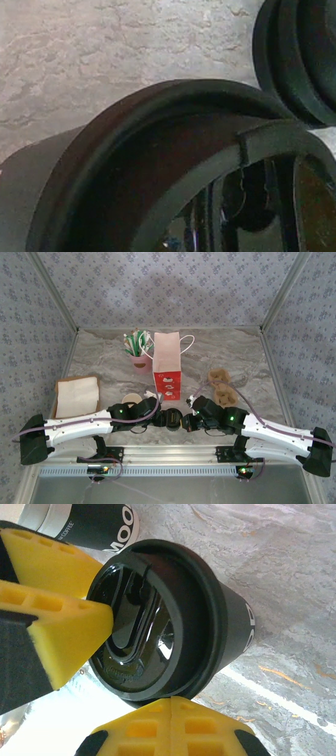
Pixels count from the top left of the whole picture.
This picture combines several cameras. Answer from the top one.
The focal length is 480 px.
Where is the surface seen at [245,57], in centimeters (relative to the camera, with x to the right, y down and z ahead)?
(4.2, -3.8, 27.8)

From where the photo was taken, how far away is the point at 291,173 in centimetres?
10.4

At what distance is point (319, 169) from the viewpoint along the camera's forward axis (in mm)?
110

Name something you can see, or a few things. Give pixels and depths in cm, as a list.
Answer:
- lidded cup [111,228]: 8.4 cm
- coffee cup [184,240]: 9.1 cm

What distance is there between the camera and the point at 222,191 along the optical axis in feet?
0.311

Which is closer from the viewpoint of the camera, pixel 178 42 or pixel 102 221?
pixel 102 221

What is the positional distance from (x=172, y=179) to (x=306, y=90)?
7.79 inches

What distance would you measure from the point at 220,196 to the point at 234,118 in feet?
0.054

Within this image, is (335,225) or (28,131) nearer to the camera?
(335,225)

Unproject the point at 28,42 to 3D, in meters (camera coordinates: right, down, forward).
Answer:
(-0.060, -0.037, 0.201)

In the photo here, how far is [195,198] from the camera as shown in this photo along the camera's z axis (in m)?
0.092

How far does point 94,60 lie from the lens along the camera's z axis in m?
0.220

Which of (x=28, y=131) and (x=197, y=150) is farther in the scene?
(x=28, y=131)

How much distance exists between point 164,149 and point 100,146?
1.2cm

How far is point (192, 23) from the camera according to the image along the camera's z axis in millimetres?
257

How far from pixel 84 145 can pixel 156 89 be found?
0.021m

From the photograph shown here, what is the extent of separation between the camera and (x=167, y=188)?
84 millimetres

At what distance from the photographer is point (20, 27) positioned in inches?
7.85
